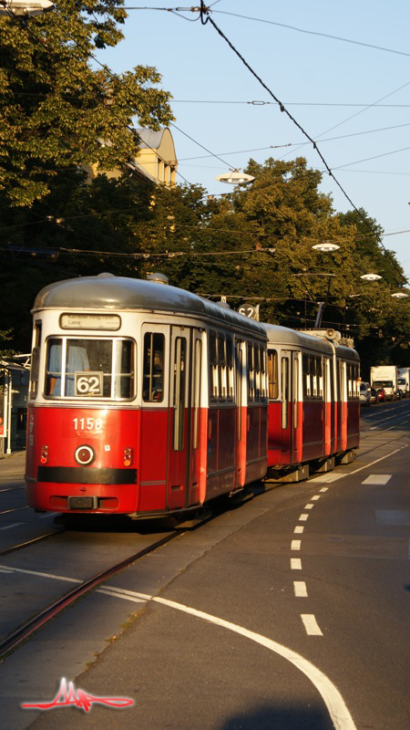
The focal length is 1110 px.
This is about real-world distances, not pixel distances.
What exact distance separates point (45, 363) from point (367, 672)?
7.32 metres

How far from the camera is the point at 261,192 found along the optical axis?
6550cm

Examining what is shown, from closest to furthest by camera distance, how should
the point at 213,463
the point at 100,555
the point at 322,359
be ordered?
the point at 100,555 → the point at 213,463 → the point at 322,359

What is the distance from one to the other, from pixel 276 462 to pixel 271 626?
45.0ft

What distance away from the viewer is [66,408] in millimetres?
13117

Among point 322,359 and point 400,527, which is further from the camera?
point 322,359

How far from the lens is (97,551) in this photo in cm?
1268

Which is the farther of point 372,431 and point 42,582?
point 372,431

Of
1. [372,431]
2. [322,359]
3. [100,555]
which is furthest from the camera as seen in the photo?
[372,431]

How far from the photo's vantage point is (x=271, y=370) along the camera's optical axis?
2211cm

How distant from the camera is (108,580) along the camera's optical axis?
10.7m

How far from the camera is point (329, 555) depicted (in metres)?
12.7

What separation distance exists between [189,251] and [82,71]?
962 inches

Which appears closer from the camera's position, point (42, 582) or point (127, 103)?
point (42, 582)

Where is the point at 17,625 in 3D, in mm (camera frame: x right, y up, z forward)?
(-1409, -1957, 8352)

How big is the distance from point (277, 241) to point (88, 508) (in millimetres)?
51535

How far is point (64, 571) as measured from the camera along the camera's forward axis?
11.1 meters

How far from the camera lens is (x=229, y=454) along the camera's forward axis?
1656 cm

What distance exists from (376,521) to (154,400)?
467cm

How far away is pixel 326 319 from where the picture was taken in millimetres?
68438

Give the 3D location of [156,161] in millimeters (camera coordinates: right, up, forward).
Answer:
(-3242, 13543, 73812)

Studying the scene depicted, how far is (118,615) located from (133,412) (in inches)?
177

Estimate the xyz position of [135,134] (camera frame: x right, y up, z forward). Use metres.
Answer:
(-1.79, 5.91, 28.52)
